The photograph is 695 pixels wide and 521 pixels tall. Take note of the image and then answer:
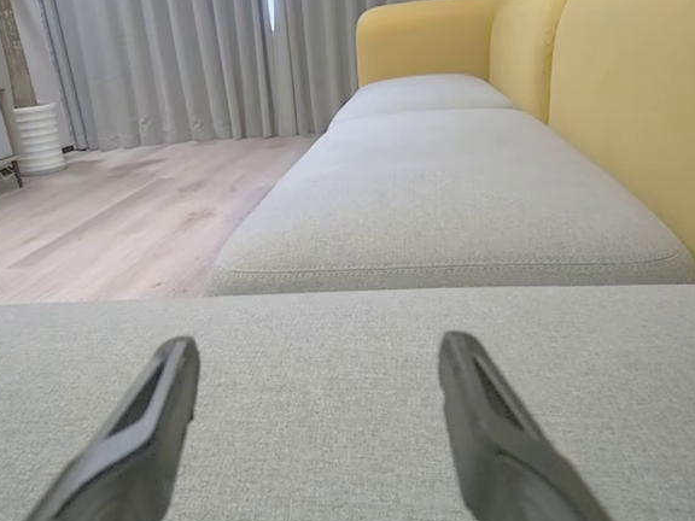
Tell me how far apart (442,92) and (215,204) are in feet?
3.096

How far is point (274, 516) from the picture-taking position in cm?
24.7

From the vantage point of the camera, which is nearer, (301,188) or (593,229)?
(593,229)

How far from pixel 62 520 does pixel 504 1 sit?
2839 millimetres

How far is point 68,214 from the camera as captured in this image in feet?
7.825

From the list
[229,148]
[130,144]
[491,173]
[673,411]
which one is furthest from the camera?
[130,144]

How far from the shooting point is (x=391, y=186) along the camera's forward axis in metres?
0.832

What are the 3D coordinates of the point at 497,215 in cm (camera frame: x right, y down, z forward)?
(17.4, -5.2, 71.2)

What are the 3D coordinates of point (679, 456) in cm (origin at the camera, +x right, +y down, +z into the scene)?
(15.1, 9.0, 27.2)

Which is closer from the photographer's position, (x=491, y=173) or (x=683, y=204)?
(x=683, y=204)

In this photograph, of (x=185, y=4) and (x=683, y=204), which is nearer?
(x=683, y=204)

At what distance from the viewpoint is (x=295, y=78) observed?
12.239 ft

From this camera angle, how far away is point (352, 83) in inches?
145.64

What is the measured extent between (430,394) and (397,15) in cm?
274.2

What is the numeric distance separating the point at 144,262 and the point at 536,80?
1.231m

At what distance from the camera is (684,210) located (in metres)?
0.733

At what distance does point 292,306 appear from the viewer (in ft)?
1.514

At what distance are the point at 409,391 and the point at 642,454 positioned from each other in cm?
11.6

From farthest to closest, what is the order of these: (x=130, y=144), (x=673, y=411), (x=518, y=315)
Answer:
1. (x=130, y=144)
2. (x=518, y=315)
3. (x=673, y=411)

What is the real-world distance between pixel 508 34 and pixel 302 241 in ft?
5.933

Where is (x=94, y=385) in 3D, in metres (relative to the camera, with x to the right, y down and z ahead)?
(-0.156, 0.077, 0.354)

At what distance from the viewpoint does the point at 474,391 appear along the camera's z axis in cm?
9.1

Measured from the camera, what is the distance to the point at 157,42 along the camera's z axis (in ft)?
12.237
